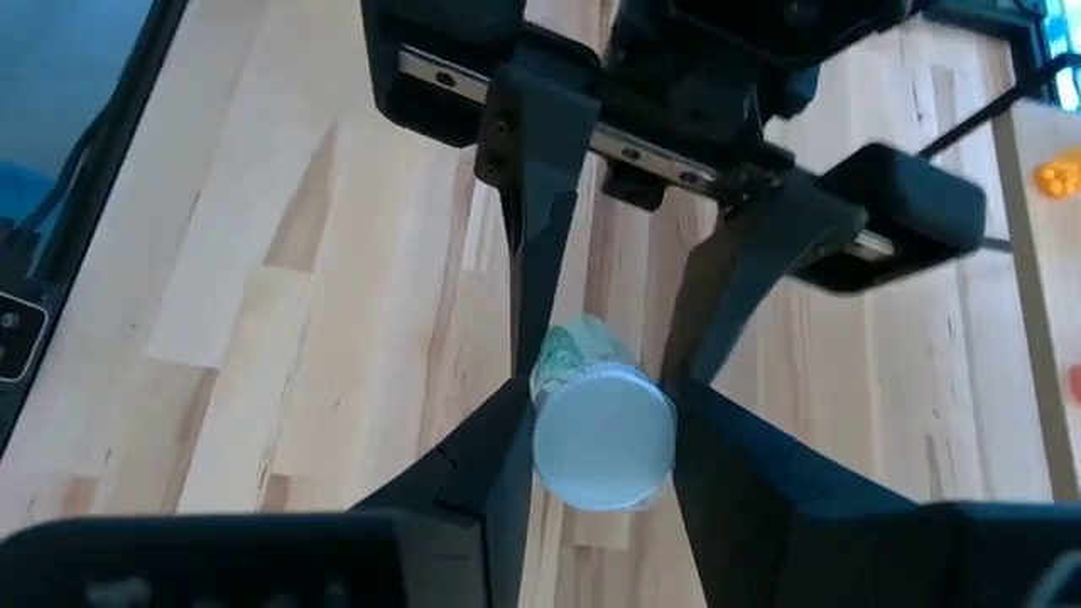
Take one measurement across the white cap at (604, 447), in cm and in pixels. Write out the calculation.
Actual size ≈ 2.7 cm
Endpoints: (604, 365), (604, 510)
Size in pixels = 510 - 365 = 145 px
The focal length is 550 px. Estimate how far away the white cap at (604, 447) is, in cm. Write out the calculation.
Depth = focal length × actual size / size in pixels = 550 × 2.7 / 145 = 10.2 cm
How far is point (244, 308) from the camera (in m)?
0.34
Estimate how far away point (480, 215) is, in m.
0.39
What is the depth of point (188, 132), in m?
0.37
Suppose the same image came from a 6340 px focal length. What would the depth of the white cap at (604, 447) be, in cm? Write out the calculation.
Depth = focal length × actual size / size in pixels = 6340 × 2.7 / 145 = 118.1 cm
